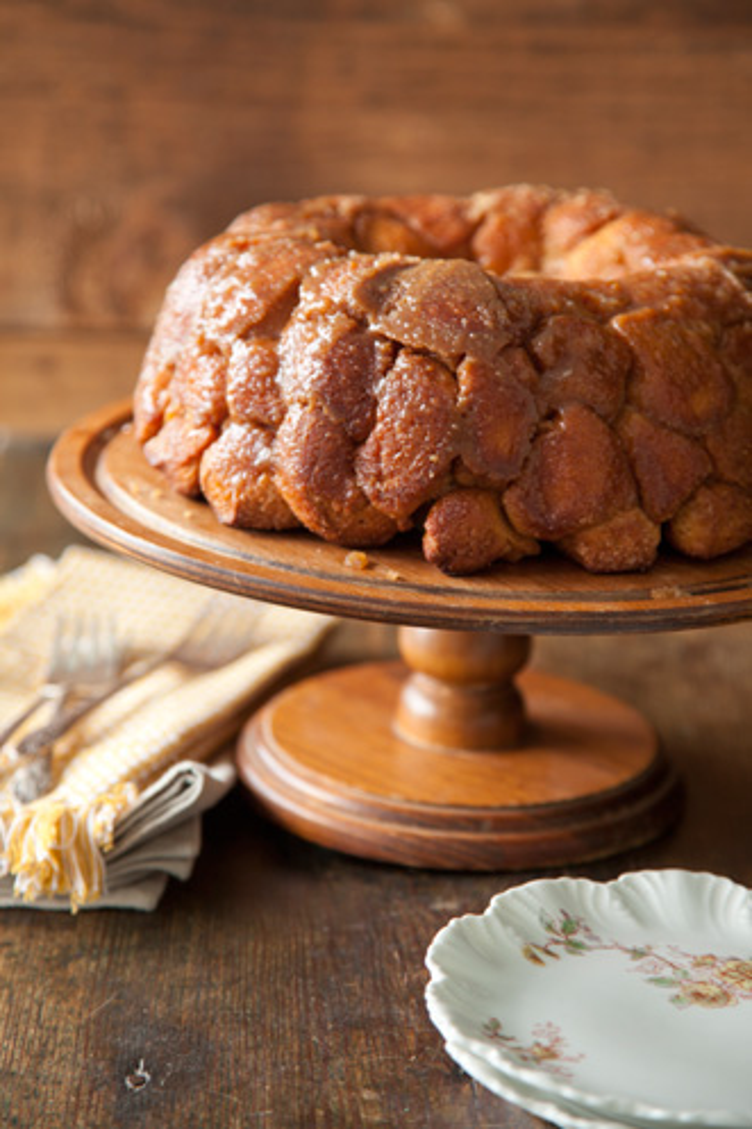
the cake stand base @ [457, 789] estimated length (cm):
16
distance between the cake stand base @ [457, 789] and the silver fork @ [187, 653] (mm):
163
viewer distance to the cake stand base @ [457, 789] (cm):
77
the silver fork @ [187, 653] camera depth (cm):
88
